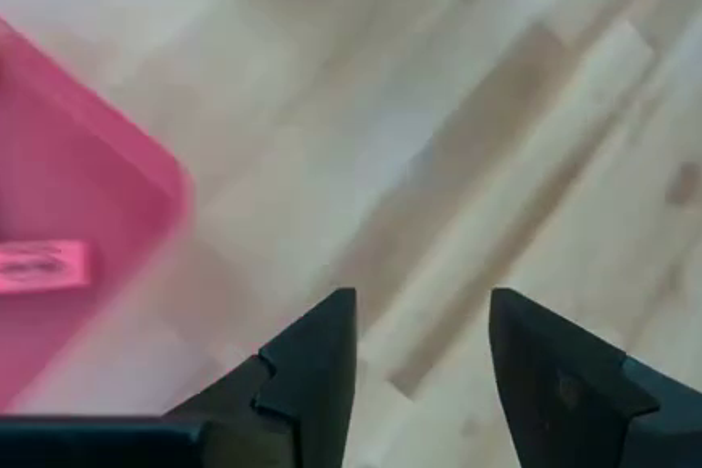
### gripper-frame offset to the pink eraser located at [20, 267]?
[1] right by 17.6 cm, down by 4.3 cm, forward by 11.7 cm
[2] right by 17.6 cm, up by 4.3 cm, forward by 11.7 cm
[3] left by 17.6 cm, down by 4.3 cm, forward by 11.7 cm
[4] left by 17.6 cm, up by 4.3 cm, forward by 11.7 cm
3

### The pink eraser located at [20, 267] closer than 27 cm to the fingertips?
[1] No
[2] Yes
2

